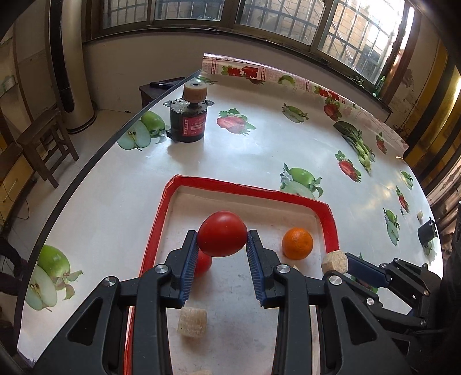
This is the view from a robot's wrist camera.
Input: To make the cork lid as far from the camera as the large red tomato at pixel (222,237), which way would the cork lid need to move, toward the camera or away from the camera?
Output: Toward the camera
Input: Turn the image a quarter turn anticlockwise: which of the cork lid or the large red tomato at pixel (222,237) is then nearer the right-hand edge?
Output: The large red tomato
Input: Suppose the large red tomato at pixel (222,237) and the cork lid were aligned directly in front of the lens, one behind the other. Which would be hidden, the cork lid or the large red tomato at pixel (222,237)?
Output: The cork lid
